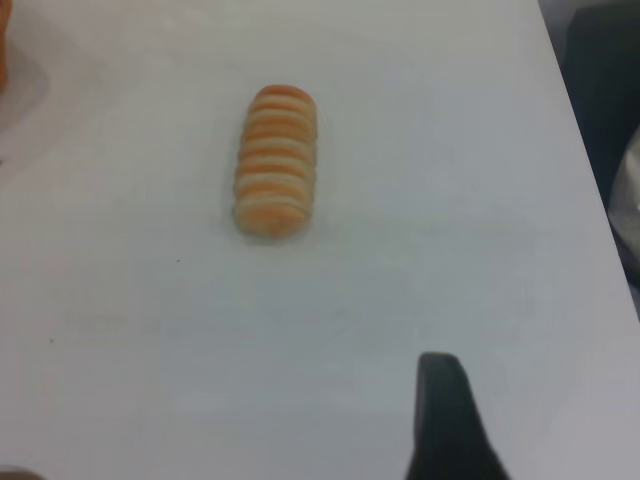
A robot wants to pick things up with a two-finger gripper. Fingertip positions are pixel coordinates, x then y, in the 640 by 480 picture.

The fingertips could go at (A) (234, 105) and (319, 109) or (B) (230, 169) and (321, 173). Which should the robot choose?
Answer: B

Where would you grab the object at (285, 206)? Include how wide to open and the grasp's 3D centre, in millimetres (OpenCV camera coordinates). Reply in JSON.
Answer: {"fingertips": [[225, 163], [327, 170]], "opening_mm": 86, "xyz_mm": [-32, -65, 508]}

